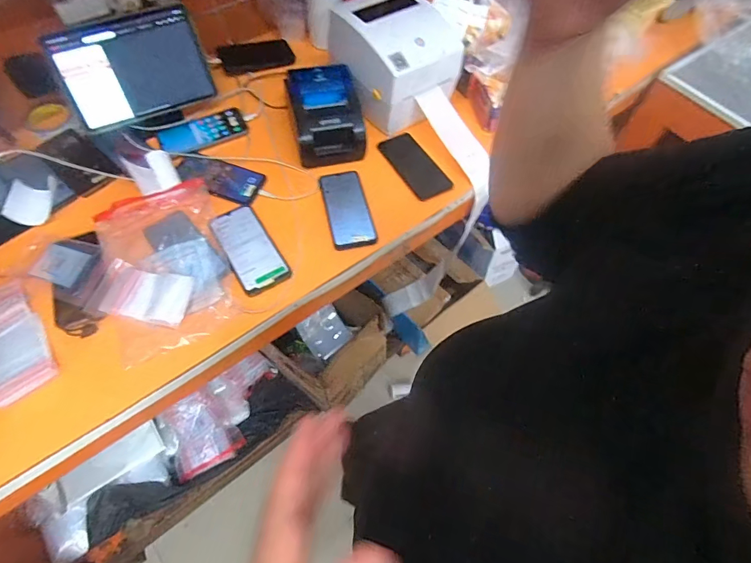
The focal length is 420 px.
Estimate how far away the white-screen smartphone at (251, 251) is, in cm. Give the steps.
Opposite edges: (228, 212), (272, 287)
Actual span across the view ≈ 14.2 cm
Span in the image = √((272 - 228)² + (287 - 212)²) = 87 px
Depth = focal length · actual span / span in the image = 420 · 14.2 / 87 = 68.6 cm
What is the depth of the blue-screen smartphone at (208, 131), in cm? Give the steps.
Opposite edges: (160, 147), (243, 118)
Actual span across the view ≈ 17.1 cm
Span in the image = √((243 - 160)² + (147 - 118)²) = 88 px
Depth = focal length · actual span / span in the image = 420 · 17.1 / 88 = 81.6 cm
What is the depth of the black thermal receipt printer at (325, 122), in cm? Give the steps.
Opposite edges: (316, 66), (336, 164)
Actual span across the view ≈ 18.5 cm
Span in the image = √((336 - 316)² + (164 - 66)²) = 100 px
Depth = focal length · actual span / span in the image = 420 · 18.5 / 100 = 77.7 cm
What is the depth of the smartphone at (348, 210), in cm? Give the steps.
Opposite edges: (340, 173), (358, 247)
Actual span across the view ≈ 13.4 cm
Span in the image = √((358 - 340)² + (247 - 173)²) = 76 px
Depth = focal length · actual span / span in the image = 420 · 13.4 / 76 = 74.1 cm
